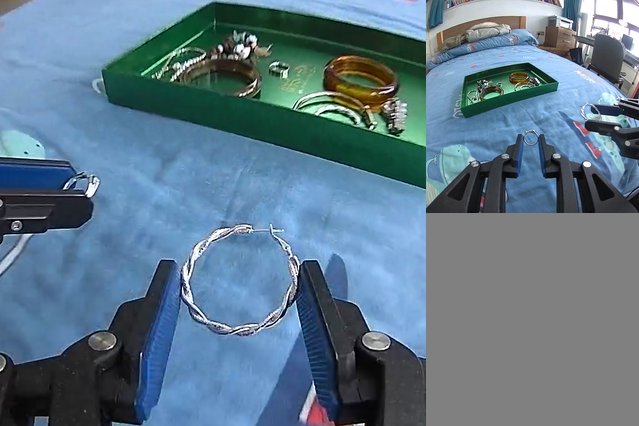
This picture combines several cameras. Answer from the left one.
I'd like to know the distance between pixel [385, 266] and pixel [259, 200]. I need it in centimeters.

Approx. 9.0 centimetres

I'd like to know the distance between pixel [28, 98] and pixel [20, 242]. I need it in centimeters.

Approx. 19.4 centimetres

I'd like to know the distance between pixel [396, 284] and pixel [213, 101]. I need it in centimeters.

Approx. 18.3 centimetres

